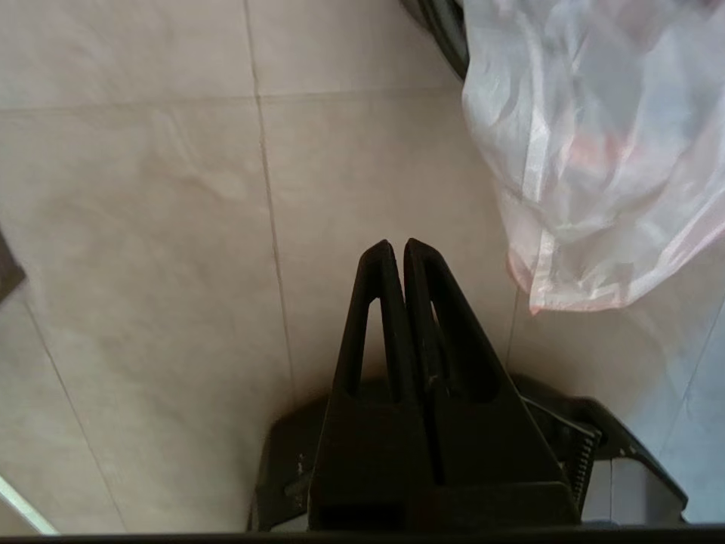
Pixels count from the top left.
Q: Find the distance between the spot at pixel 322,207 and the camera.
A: ~22.1 inches
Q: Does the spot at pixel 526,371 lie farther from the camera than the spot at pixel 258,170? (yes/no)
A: yes
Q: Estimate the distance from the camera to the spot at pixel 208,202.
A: ~21.4 inches
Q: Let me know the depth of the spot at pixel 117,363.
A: ~24.7 inches
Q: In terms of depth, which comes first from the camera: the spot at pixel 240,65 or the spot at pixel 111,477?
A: the spot at pixel 240,65
